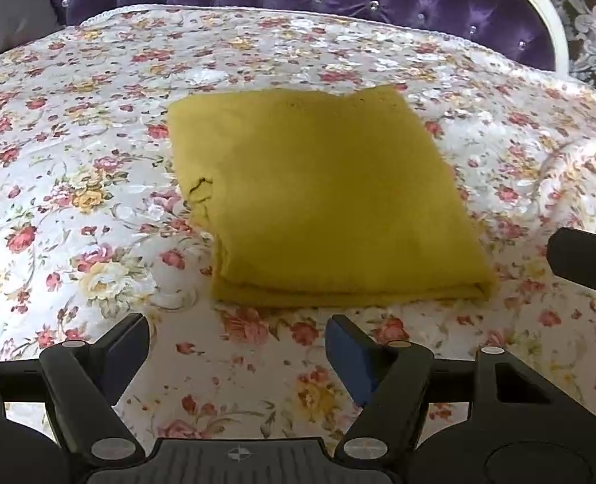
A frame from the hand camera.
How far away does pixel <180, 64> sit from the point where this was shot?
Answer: Pixel <180, 64> sits about 47.7cm away.
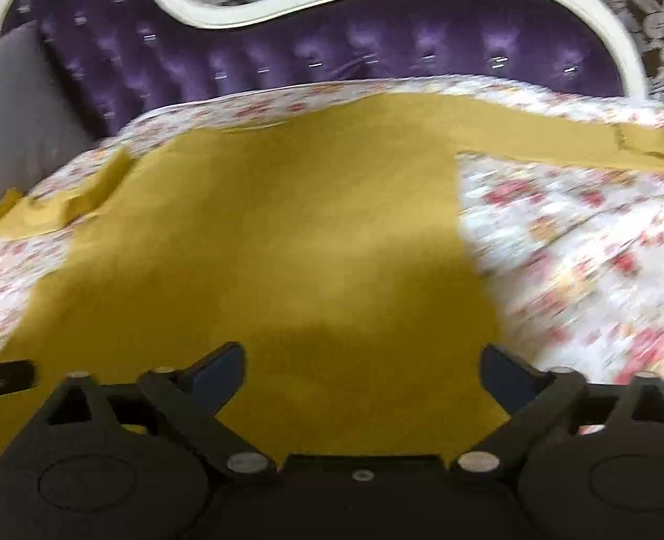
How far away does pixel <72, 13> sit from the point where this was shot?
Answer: Pixel <72, 13> sits about 54.6cm away.
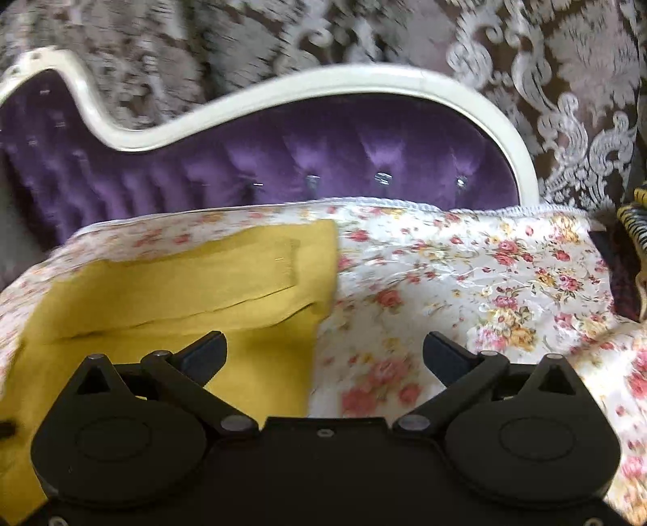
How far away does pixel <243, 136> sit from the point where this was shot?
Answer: Pixel <243, 136> sits about 38.7cm away.
